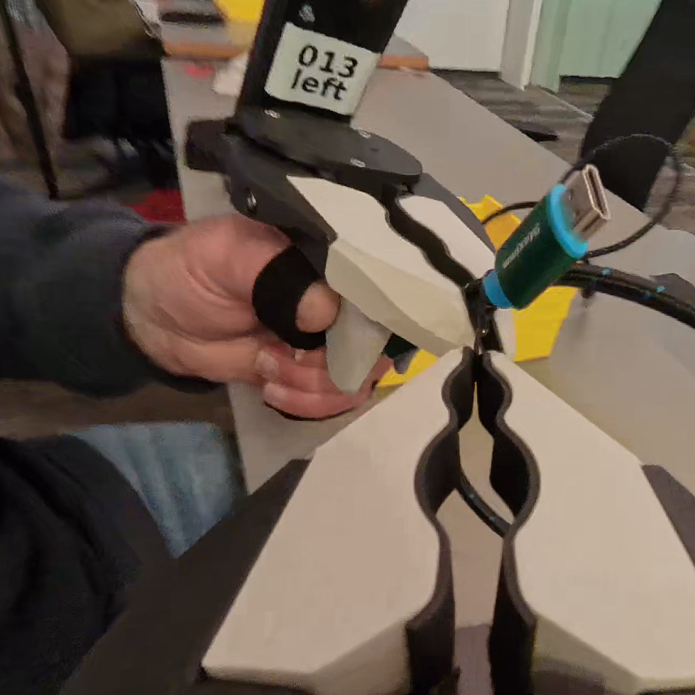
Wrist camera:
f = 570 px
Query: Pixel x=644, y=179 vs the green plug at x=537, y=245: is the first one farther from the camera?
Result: yes
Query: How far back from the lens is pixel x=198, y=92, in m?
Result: 1.490 meters
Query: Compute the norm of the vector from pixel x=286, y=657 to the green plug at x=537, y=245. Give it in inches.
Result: 4.1 inches
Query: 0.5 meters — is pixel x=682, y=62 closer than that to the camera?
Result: no
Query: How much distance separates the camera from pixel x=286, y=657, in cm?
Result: 6.5 centimeters
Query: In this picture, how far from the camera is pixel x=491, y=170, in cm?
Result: 113.3 centimeters
